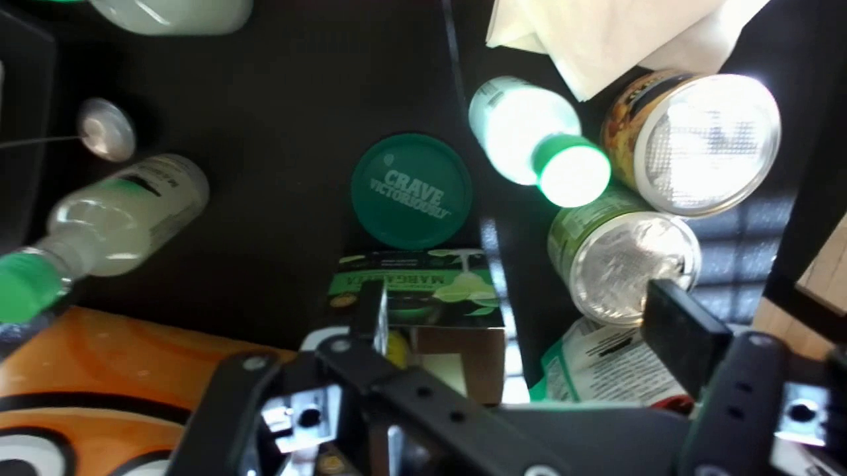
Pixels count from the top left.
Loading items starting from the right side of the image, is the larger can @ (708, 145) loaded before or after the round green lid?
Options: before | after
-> before
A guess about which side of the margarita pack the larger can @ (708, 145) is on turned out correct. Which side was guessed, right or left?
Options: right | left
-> right
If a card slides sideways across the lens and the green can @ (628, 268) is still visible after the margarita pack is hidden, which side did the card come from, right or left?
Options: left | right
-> left
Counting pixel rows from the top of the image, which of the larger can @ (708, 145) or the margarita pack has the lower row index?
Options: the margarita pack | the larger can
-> the larger can
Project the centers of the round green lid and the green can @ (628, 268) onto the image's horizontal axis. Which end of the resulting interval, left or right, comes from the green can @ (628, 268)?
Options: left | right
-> right
